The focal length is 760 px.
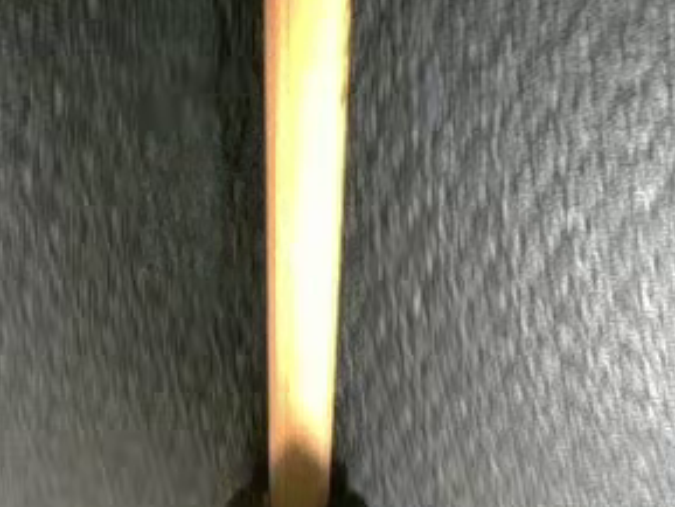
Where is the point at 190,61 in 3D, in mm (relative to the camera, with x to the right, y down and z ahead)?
(-14, -18, 69)

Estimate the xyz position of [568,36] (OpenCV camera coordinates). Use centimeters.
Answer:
(2.1, -2.0, 7.0)

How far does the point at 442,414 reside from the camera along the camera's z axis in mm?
92

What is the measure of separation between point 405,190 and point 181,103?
0.93 inches

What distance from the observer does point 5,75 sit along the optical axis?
0.068 m

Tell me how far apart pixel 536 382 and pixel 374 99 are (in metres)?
0.040

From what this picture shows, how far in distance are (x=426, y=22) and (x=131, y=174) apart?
3.1 centimetres

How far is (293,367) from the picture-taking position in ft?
0.265

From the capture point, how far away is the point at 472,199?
7.8 centimetres

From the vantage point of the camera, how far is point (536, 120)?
7.4 cm

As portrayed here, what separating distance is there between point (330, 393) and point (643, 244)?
0.120 feet

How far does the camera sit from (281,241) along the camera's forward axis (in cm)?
7.5

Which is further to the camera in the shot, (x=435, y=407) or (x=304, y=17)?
(x=435, y=407)

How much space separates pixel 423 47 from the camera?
0.070m

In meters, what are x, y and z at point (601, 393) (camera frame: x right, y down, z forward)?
(0.031, 0.017, 0.092)

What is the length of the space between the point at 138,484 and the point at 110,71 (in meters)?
0.054

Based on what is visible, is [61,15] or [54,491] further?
[54,491]

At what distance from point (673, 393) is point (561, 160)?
35 mm

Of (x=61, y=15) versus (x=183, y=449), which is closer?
(x=61, y=15)

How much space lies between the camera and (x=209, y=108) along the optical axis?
7.1 cm

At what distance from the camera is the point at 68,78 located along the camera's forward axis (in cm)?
6.8
